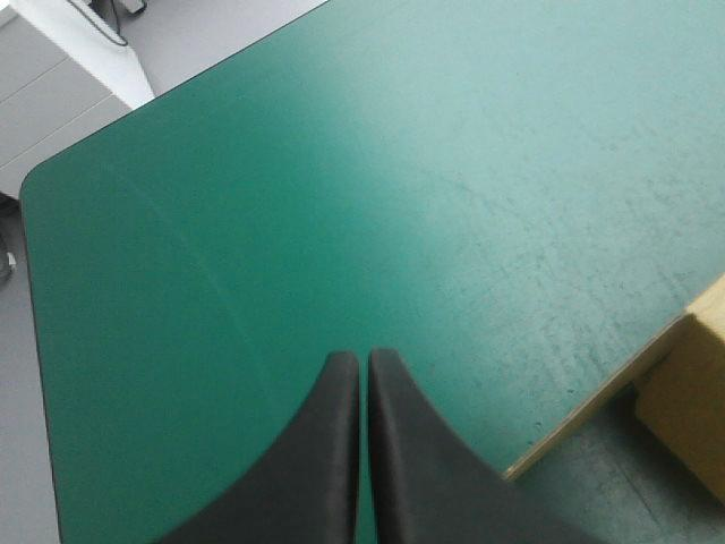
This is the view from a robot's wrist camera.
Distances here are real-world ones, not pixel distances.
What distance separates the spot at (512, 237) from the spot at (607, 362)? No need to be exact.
100 millimeters
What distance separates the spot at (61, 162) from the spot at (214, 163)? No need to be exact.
168 millimeters
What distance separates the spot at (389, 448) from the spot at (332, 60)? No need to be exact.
455 millimeters
